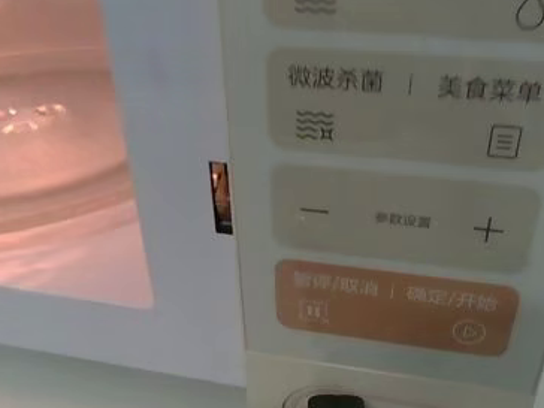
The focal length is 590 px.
<question>Roughly how long would you say the object at (396,308) is? Reply in plain English.</question>
<answer>59 millimetres or so.</answer>
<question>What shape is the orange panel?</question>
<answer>A rectangle with rounded corners.</answer>
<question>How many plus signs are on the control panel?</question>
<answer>There is one plus sign.</answer>
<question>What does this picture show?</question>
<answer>It is a close-up of the front of a white microwave, with its lit window on the left and a control panel with Chinese labels on the right.</answer>
